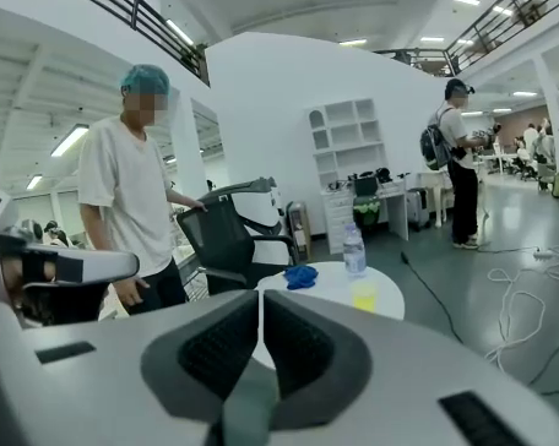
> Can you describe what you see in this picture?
Past your dark gripper jaws is a round white table with a bottle, a crumpled blue item and something yellow on it, in a large white-walled room where a person in a white T-shirt stands by a black office chair and another person wearing a backpack stands near white shelves and desks.
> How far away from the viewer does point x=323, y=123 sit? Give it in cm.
221 centimeters or so.
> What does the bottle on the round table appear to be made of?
Clear plastic
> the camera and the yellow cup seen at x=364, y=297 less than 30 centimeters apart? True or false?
False
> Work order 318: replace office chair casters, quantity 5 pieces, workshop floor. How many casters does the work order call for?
5 pieces
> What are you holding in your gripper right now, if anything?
Nothing
